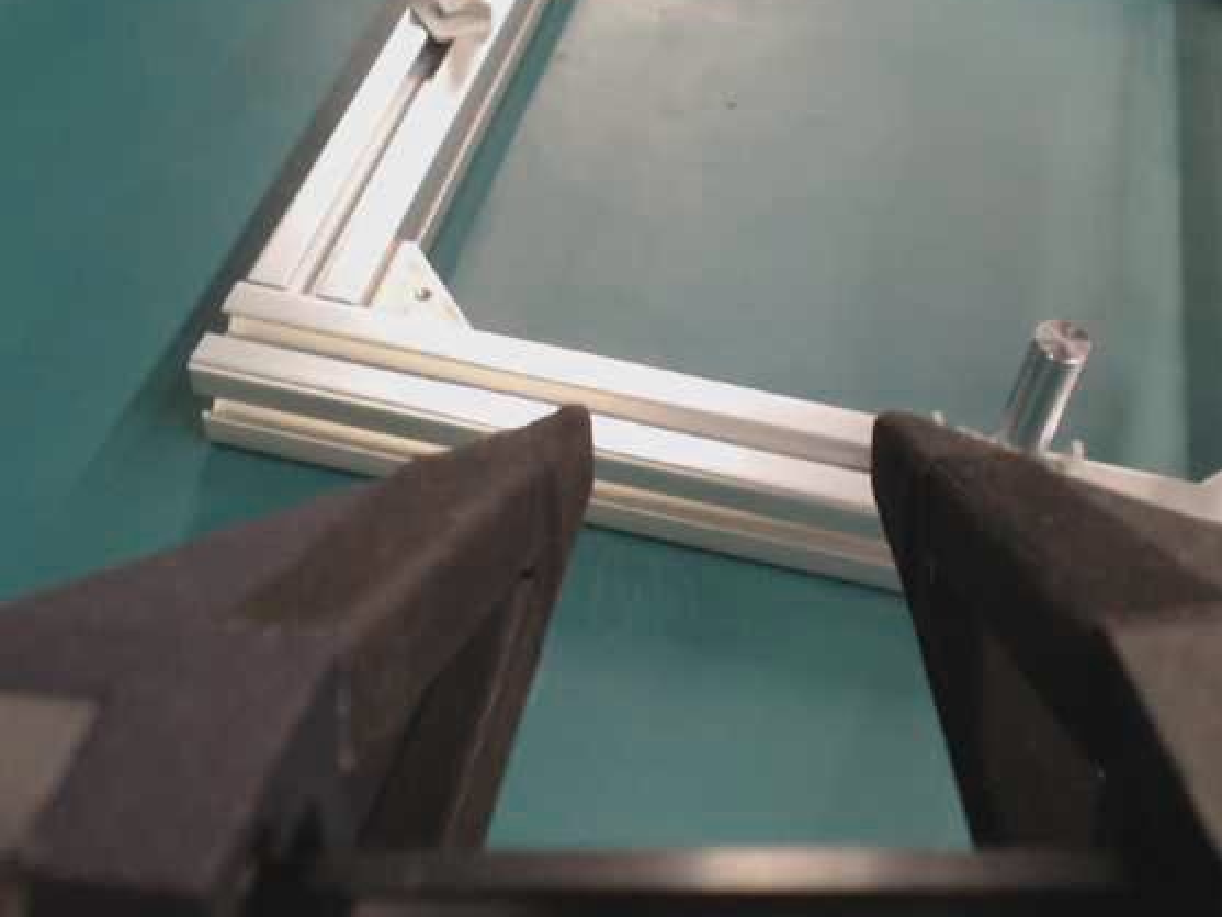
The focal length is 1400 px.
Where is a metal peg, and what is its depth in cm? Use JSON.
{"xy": [1060, 347], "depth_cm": 29.3}
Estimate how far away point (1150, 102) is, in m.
0.484
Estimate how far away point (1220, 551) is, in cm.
9.3
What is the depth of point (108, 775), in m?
0.067
